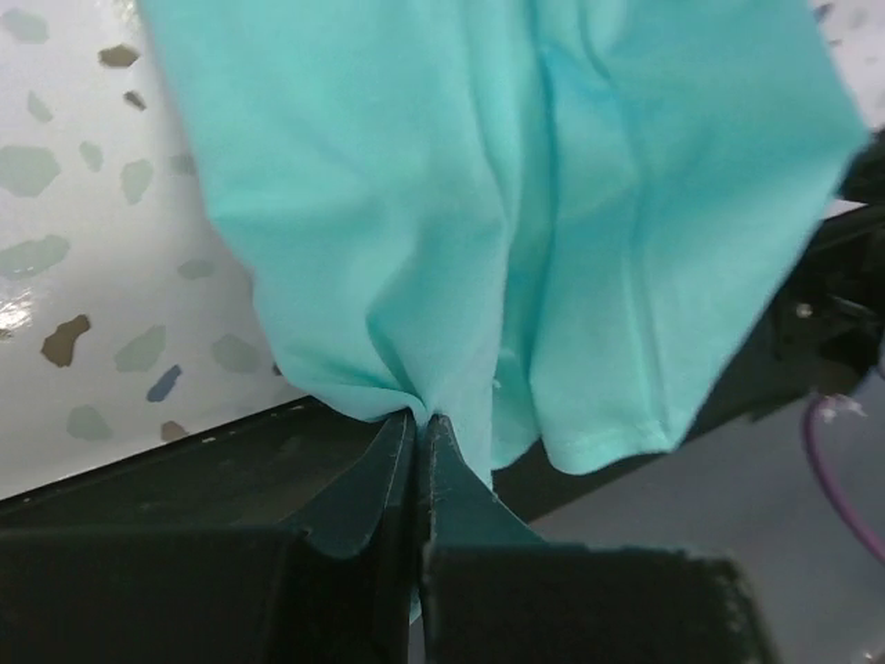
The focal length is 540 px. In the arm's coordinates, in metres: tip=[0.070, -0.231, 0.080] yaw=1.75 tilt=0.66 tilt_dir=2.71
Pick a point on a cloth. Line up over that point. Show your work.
Cloth: pixel (517, 217)
Spot straight below the gripper: (384, 382)
Error right in the picture ≈ 0.069 m
Error up in the picture ≈ 0.048 m
Picture right, in the arm's axes = (cos(yaw), sin(yaw)) = (cos(1.75), sin(1.75)) = (-0.178, 0.984)
Picture up, in the arm's axes = (-sin(yaw), cos(yaw)) = (-0.984, -0.178)
Move = error right · picture right + error up · picture up = 0.069 · (-0.178, 0.984) + 0.048 · (-0.984, -0.178) = (-0.060, 0.059) m
Target = tip + move = (0.070, -0.231) + (-0.060, 0.059) = (0.010, -0.172) m
Length of the move = √((-0.060)² + 0.059²) = 0.084 m
Already lined up (within 0.02 m)? 0.084 ≥ 0.02, so no
